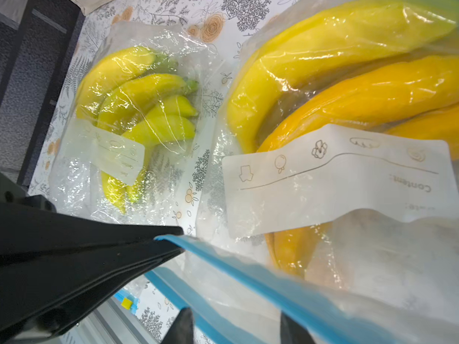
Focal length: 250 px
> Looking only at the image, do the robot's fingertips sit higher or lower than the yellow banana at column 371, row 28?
lower
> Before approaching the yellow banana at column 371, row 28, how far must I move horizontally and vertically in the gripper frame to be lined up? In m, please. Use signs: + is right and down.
[+0.086, -0.096]
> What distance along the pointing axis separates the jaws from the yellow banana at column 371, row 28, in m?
0.119
